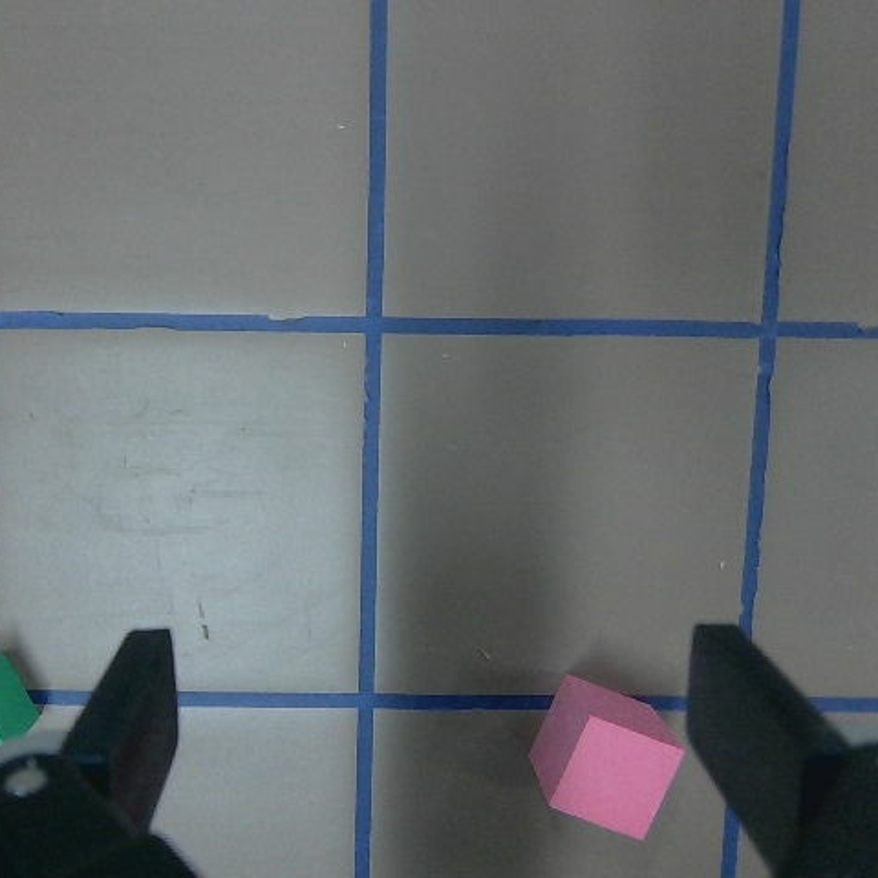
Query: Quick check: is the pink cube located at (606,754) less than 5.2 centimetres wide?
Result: no
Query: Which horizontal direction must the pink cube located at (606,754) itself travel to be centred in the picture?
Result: left
